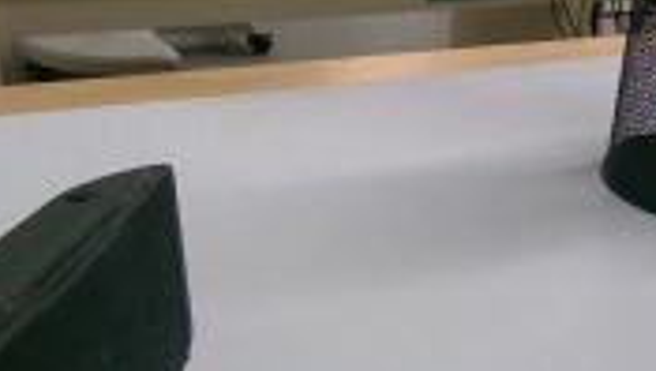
### Guess how far pixel (x=522, y=95) is from the lens. Measure in inches. No need to be exact.
approximately 19 inches

### how much behind pixel (x=402, y=369) is pixel (x=80, y=155)
Measure in inches. No need to be exact.
approximately 5 inches

### Depth to pixel (x=429, y=369), please. Measure in inches. No need to be exact.
approximately 10 inches

### For this image, determine the depth of pixel (x=631, y=185). Measure in inches. No need to be exact.
approximately 14 inches

### Say how far pixel (x=80, y=155) is from pixel (x=376, y=174). Measure in inches. No need to be exact.
approximately 5 inches

### distance from camera to pixel (x=106, y=166), in inches? No need to be exact.
approximately 15 inches

### camera to pixel (x=376, y=174) distance pls
Measure in inches. No need to be exact.
approximately 15 inches

### Please give distance of pixel (x=429, y=369) from pixel (x=522, y=95). Measure in inches. No need to be exact.
approximately 10 inches

